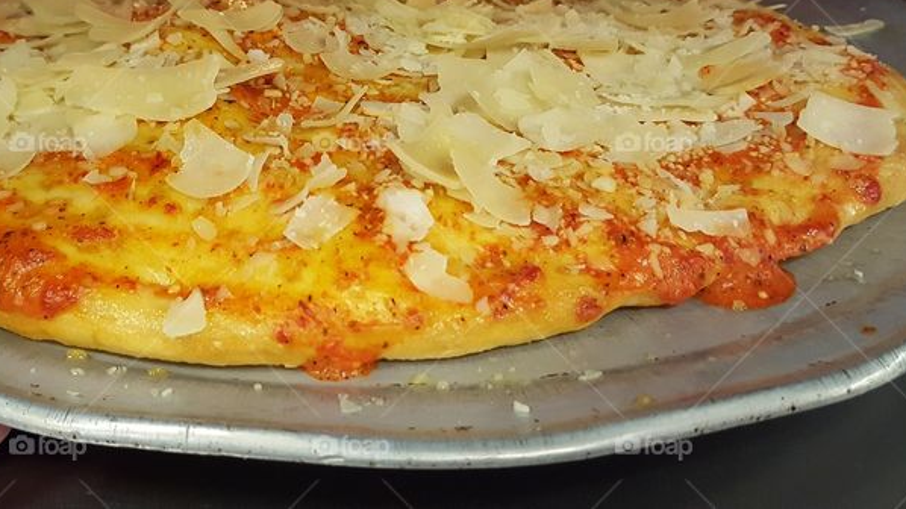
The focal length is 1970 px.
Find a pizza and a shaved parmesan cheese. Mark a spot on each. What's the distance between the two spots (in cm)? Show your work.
Pizza: pixel (365, 147), depth: about 60.6 cm
Shaved parmesan cheese: pixel (146, 90), depth: about 62.4 cm
Offset in the image plane: about 7.1 cm
Depth offset = 62.4 - 60.6 = 1.8 cm
Distance = sqrt(offset in the image plane^2 + depth offset^2) = sqrt(7.1^2 + 1.8^2) = 7.3 cm
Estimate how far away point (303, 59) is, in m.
0.657
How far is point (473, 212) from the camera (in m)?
0.581
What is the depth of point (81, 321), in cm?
56.2
